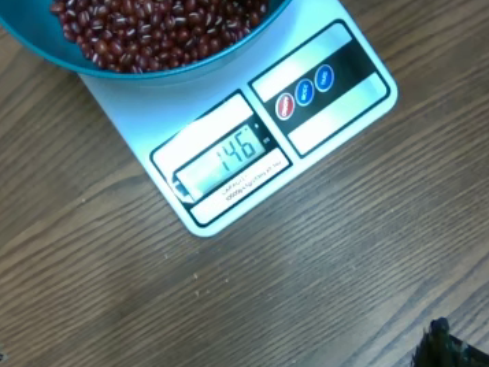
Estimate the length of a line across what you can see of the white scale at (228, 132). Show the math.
Actual size ≈ 15.2 cm
Edges: (141, 161), (349, 16)
Size in the image = √((349 - 141)² + (161 - 16)²) = 254 px
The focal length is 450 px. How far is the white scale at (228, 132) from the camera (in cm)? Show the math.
Depth = focal length · actual size / size in the image = 450 · 15.2 / 254 = 26.9 cm
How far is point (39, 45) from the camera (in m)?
0.20
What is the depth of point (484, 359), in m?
0.08
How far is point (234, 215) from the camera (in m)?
0.27
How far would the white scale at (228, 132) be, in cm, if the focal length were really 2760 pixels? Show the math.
Depth = focal length · actual size / size in the image = 2760 · 15.2 / 254 = 165.2 cm
